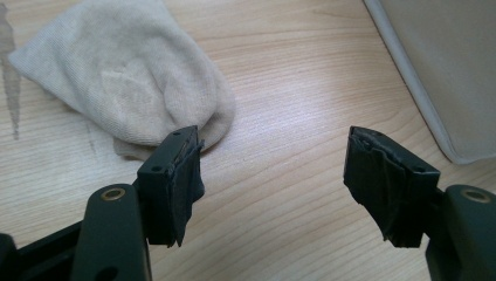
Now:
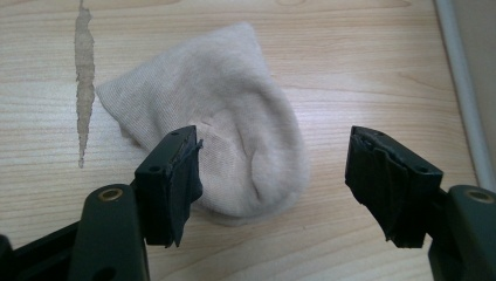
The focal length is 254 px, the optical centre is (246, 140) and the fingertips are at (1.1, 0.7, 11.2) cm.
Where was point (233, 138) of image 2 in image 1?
[148, 81]
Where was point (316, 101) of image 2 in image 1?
[235, 47]
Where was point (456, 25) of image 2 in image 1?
out of view
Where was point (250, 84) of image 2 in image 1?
[151, 28]
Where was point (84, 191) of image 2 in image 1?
[22, 160]
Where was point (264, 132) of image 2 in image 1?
[174, 69]
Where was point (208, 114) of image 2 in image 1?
[120, 63]
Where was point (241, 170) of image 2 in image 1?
[159, 106]
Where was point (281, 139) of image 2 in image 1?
[192, 73]
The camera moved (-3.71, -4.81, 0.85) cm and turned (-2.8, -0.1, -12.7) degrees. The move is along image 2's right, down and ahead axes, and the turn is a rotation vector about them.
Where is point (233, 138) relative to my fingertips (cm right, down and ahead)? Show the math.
Same point in image 1: (148, 81)
Lens distortion: small
Corrected for the turn = (148, 81) rotated by (2.8, 0.1, 12.7) degrees = (164, 47)
Shift in y = 47 - 138 = -91 px
Pixels from centre = 47 - 140 = -93 px
Depth = (focal length · move down - pixels from centre · move ahead) / shift = (254 · (-4.81) - (-93) · 0.85) / (-91) = (-1221.74 - (-79.05)) / (-91) = -1142.69 / (-91) = 12.6 cm
Right of the camera = (x - centre x) · depth / focal length = (233 - 246) · 12.6 / 254 = -0.6 cm
Down from the camera = (y - centre y) · depth / focal length = (138 - 140) · 12.6 / 254 = -0.1 cm
From the fingertips = (right, down, depth) - fingertips = (-0.6, -0.1, 12.6) - (1.1, 0.7, 11.2) = (-1.7, -0.8, 1.4) cm
Between the fingers? maybe
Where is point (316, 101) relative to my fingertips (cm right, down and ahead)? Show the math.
Same point in image 1: (235, 47)
Lens distortion: small
Corrected for the turn = (235, 47) rotated by (2.8, 0.1, 12.7) degrees = (258, 33)
Shift in y = 33 - 101 = -68 px
Pixels from centre = 33 - 140 = -107 px
Depth = (focal length · move down - pixels from centre · move ahead) / shift = (254 · (-4.81) - (-107) · 0.85) / (-68) = (-1221.74 - (-90.95)) / (-68) = -1130.79 / (-68) = 16.6 cm
Right of the camera = (x - centre x) · depth / focal length = (316 - 246) · 16.6 / 254 = 4.6 cm
Down from the camera = (y - centre y) · depth / focal length = (101 - 140) · 16.6 / 254 = -2.5 cm
From the fingertips = (right, down, depth) - fingertips = (4.6, -2.5, 16.6) - (1.1, 0.7, 11.2) = (3.5, -3.2, 5.4) cm
Between the fingers? no
